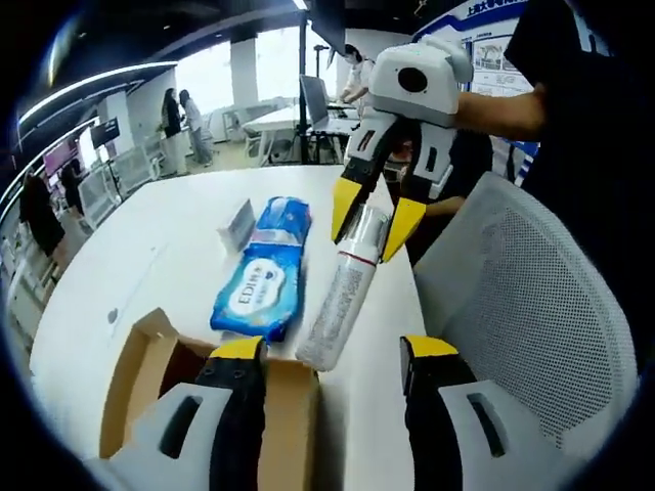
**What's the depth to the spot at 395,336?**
28cm.

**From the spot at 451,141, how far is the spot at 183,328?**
43cm.

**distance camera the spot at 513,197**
21cm.

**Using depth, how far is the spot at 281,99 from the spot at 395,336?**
440cm.

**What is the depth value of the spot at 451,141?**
15cm.

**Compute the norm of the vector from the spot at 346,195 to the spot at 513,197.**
23cm.

